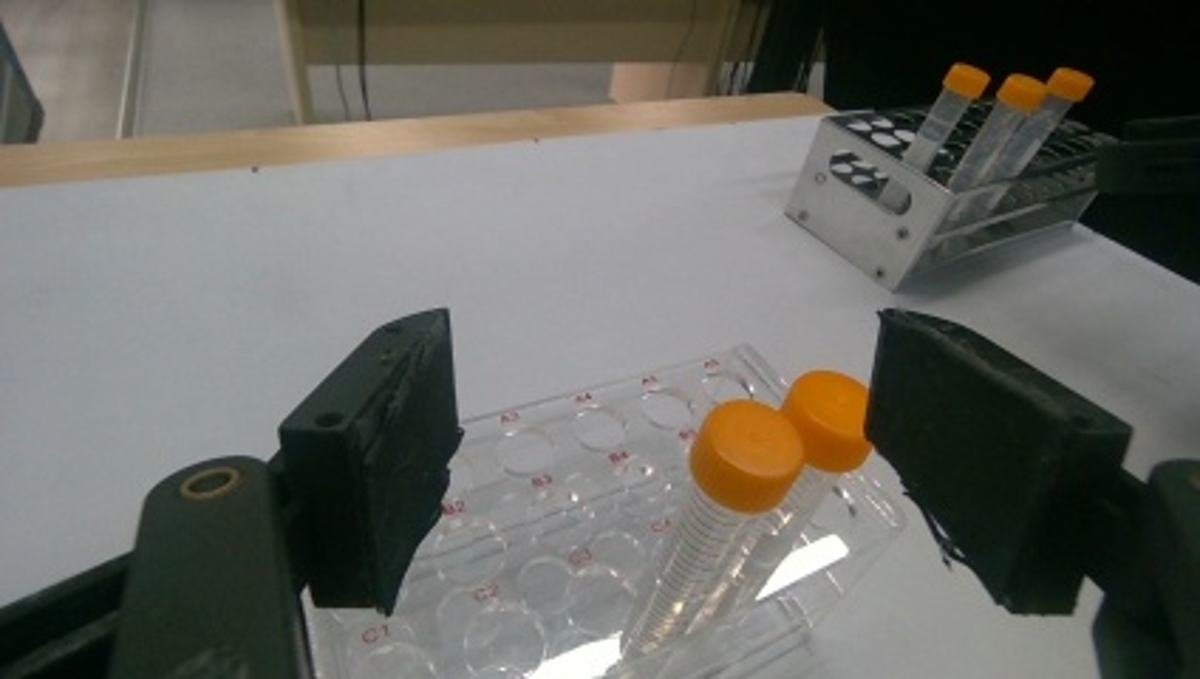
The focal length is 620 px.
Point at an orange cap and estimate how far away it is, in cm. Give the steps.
Location: (748, 448)
Opposite edges: (723, 505), (771, 408)
Apparent size = sqrt((771 - 723)**2 + (505 - 408)**2) = 108 px
Real size ~ 2.2 cm
Distance = focal length * real size / apparent size = 620 * 2.2 / 108 = 12.6 cm
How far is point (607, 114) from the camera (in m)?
0.594
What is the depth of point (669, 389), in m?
0.201
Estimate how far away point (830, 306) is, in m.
0.373
